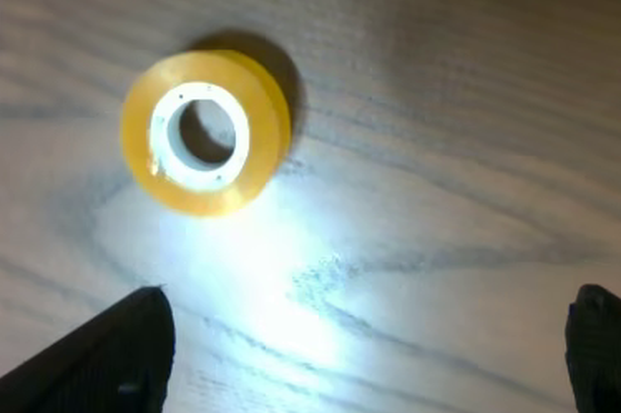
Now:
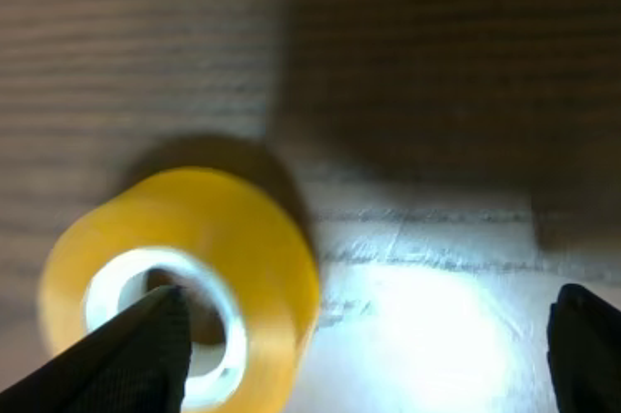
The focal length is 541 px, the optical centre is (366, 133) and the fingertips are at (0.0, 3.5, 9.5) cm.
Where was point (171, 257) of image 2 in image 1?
[220, 94]
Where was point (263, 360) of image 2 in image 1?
[247, 176]
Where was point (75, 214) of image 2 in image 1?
[151, 57]
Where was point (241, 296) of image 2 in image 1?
[252, 131]
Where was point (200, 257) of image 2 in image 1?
[236, 100]
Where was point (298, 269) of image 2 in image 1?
[284, 130]
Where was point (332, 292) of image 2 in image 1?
[294, 153]
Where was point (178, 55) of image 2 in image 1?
out of view
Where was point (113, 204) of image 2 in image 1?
[189, 54]
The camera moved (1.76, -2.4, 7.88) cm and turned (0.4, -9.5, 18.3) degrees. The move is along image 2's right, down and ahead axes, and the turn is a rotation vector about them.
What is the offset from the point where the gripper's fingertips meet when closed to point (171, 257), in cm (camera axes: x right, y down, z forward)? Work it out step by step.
In image 1: (220, 94)
Lens distortion: small
With the camera's turn undone = (220, 94) rotated by (-0.4, 9.5, -18.3) degrees = (307, 131)
Parallax in x = 307 - 171 = 136 px
Pixels from centre = 307 - 366 = -59 px
Depth = (focal length * move right - pixels from centre * move ahead) / parallax = (541 * 1.76 - (-59) * 7.88) / 136 = (952.16 - (-464.92)) / 136 = 1417.08 / 136 = 10.4 cm
Right of the camera = (x - centre x) * depth / focal length = (171 - 366) * 10.4 / 541 = -3.7 cm
Down from the camera = (y - centre y) * depth / focal length = (257 - 133) * 10.4 / 541 = 2.4 cm
Offset = (right, down, depth) - fingertips = (-3.7, 2.4, 10.4) - (0.0, 3.5, 9.5) = (-3.7, -1.1, 0.9) cm
Is that point where the fingertips would close? maybe
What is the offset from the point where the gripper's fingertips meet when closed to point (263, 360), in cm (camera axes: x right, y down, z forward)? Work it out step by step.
In image 1: (247, 176)
Lens distortion: small
With the camera's turn undone = (247, 176) rotated by (-0.4, 9.5, -18.3) degrees = (357, 199)
Parallax in y = 199 - 360 = -161 px
Pixels from centre = 199 - 133 = 66 px
Depth = (focal length * move down - pixels from centre * move ahead) / parallax = (541 * (-2.4) - 66 * 7.88) / (-161) = (-1298.4 - 520.08) / (-161) = -1818.48 / (-161) = 11.3 cm
Right of the camera = (x - centre x) * depth / focal length = (263 - 366) * 11.3 / 541 = -2.2 cm
Down from the camera = (y - centre y) * depth / focal length = (360 - 133) * 11.3 / 541 = 4.7 cm
Offset = (right, down, depth) - fingertips = (-2.2, 4.7, 11.3) - (0.0, 3.5, 9.5) = (-2.2, 1.2, 1.8) cm
Is that point where the fingertips would close? no
